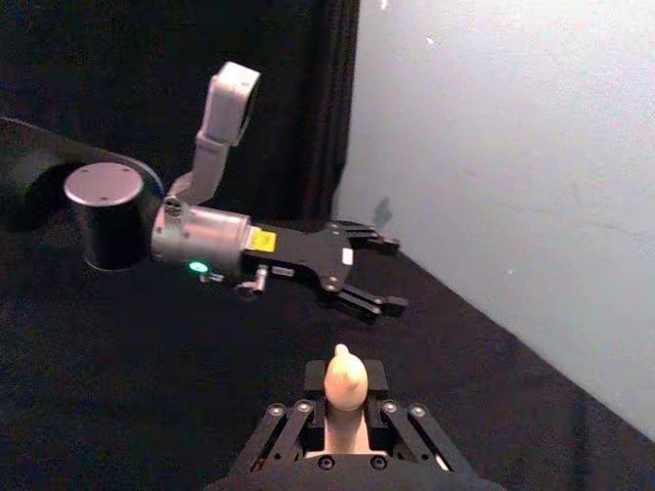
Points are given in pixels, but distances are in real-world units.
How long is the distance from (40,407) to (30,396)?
0.057 ft

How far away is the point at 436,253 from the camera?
0.68 metres

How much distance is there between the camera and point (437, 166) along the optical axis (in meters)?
0.67

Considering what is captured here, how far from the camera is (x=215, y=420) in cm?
33.7

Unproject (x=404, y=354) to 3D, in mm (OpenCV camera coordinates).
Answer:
(91, 125, 462)

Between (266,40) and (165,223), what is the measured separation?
651mm

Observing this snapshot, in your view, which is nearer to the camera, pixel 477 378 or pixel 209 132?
pixel 209 132

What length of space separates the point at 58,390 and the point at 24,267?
261mm

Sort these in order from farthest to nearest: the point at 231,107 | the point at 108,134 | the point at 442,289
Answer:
the point at 108,134
the point at 442,289
the point at 231,107

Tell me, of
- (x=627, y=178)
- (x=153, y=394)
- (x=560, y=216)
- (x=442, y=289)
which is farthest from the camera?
(x=442, y=289)

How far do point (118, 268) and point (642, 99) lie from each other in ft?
1.71

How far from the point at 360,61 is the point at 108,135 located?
542mm

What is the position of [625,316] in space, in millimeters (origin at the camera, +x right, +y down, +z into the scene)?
(310, 73, 412)

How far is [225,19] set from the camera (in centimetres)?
78.7

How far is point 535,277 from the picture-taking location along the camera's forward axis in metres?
0.51

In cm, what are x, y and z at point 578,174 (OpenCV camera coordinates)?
(28.6, -8.1, 45.1)

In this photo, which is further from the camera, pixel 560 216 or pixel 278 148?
pixel 278 148

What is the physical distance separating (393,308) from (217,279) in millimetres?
163

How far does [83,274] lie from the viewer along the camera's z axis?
0.52 m

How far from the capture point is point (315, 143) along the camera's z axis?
0.93 m

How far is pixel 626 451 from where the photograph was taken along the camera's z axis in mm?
364

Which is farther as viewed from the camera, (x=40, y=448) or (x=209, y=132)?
(x=40, y=448)

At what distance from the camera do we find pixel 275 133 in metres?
0.92
